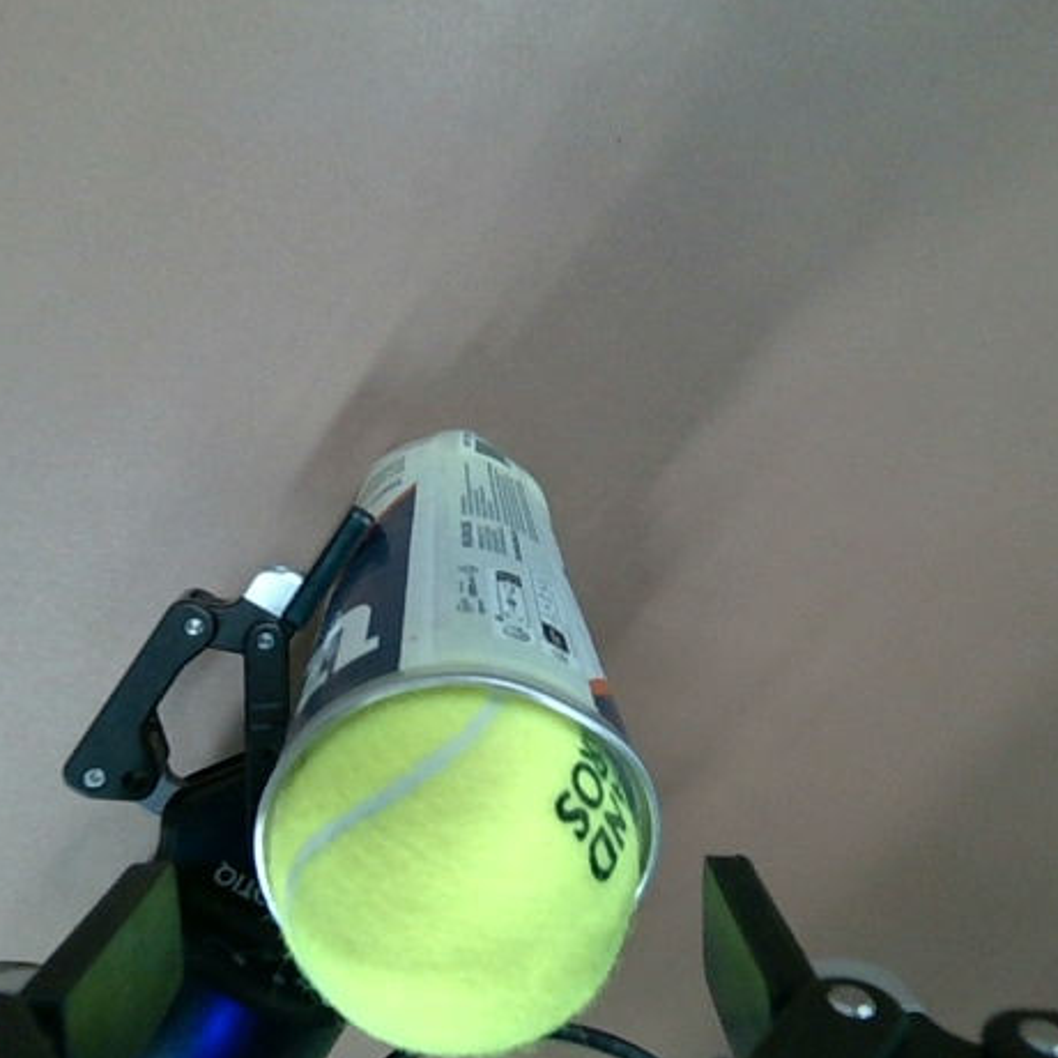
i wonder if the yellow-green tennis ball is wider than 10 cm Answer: no
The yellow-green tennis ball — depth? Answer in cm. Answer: approx. 14.5 cm
